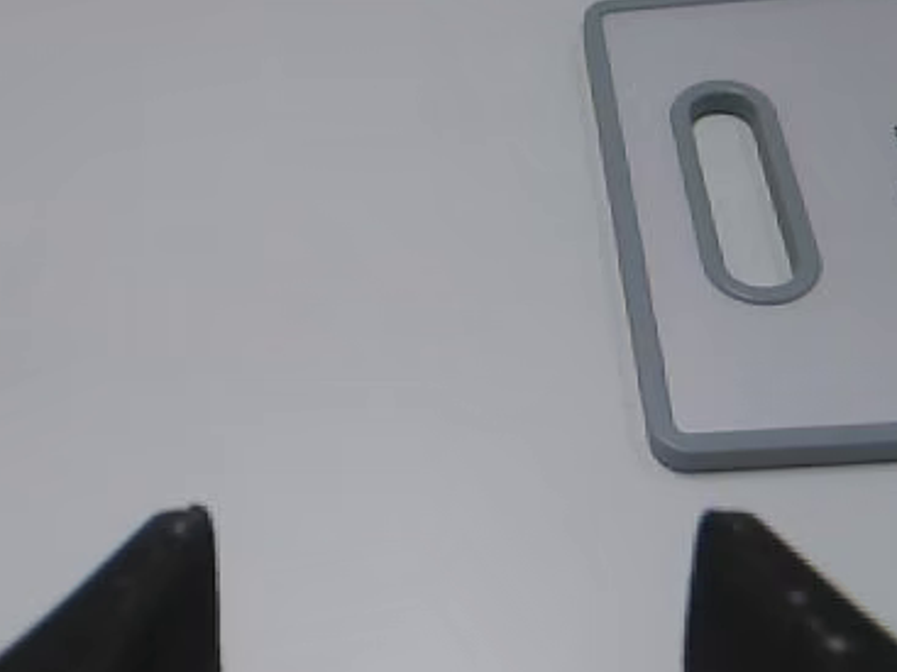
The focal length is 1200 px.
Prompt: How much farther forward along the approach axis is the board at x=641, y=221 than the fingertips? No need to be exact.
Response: 0.31 m

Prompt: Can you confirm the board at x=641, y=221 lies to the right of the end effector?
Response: yes

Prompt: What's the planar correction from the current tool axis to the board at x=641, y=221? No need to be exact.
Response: 0.08 m to the right; 0.06 m down

